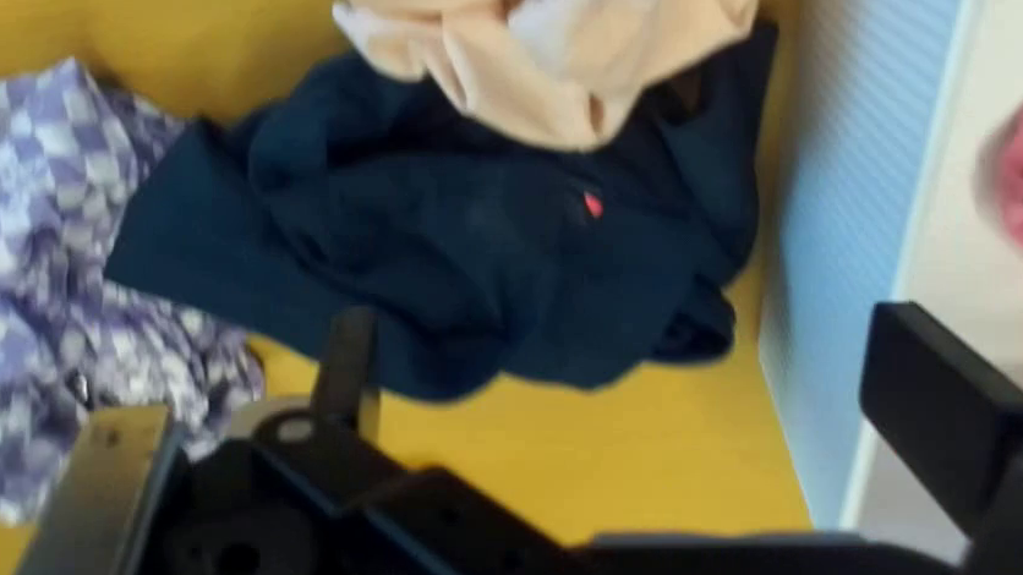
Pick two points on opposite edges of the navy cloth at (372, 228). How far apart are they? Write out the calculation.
True span ≈ 28.1 cm
Opposite edges: (115, 247), (757, 201)
Span in the image = sqrt((757 - 115)^2 + (247 - 201)^2) = 644 px
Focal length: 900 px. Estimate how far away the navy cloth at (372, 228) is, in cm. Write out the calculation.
Distance = focal length * true span / span in the image = 900 * 28.1 / 644 = 39.3 cm
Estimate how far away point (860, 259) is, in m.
0.31
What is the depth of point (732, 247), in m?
0.41
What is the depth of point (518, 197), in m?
0.37
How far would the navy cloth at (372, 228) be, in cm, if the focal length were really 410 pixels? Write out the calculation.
Distance = focal length * true span / span in the image = 410 * 28.1 / 644 = 17.9 cm
